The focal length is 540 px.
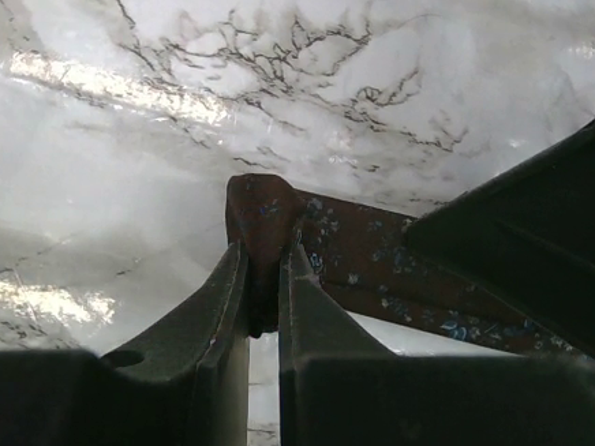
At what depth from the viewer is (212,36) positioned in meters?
0.196

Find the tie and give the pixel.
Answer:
(396, 269)

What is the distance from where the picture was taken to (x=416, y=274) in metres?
0.208

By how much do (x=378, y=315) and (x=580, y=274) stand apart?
8.1 cm

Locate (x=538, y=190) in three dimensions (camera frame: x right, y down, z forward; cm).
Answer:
(6.9, -0.9, 15.3)

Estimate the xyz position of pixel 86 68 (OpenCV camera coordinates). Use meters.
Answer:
(-0.076, -0.056, 0.189)

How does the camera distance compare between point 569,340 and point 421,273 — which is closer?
point 569,340

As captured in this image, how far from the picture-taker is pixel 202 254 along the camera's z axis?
0.202 m

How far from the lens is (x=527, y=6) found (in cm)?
21.8

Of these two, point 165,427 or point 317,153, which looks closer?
point 165,427

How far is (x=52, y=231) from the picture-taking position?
0.628 ft

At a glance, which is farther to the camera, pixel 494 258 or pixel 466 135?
pixel 466 135

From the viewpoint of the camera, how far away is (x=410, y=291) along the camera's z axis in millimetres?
209

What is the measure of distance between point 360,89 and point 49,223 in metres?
0.127

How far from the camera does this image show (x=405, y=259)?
0.677 ft

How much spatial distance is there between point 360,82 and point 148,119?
8.3cm

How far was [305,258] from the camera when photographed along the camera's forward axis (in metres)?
0.134
